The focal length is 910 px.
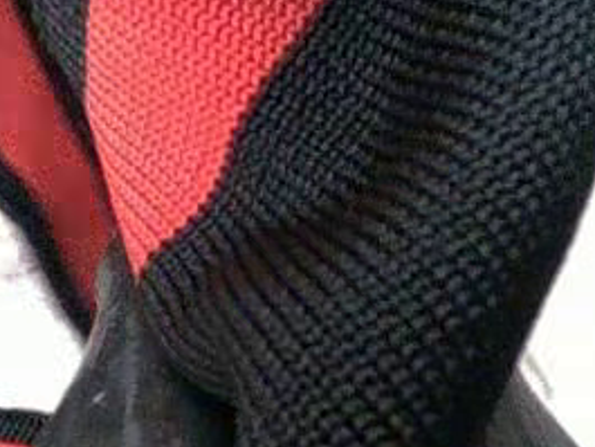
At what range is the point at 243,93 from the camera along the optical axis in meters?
0.058

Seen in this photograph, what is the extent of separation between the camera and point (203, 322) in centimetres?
5.7

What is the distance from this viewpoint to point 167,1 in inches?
2.30

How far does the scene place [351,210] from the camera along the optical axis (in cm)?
5.5

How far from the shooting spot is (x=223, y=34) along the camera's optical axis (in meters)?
0.058

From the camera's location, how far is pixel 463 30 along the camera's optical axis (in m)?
0.055

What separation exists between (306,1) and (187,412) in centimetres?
2.7

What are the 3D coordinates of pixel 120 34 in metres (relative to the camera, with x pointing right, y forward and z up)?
(-0.012, 0.060, 0.012)

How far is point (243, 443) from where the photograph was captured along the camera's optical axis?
0.175 ft

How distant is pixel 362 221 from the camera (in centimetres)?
5.5

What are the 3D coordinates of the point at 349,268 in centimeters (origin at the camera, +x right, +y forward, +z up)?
(0.3, 5.4, -0.3)

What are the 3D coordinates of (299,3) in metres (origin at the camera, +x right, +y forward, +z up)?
(0.000, 0.058, 0.013)

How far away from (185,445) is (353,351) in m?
0.013

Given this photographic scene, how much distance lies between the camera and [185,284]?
58mm
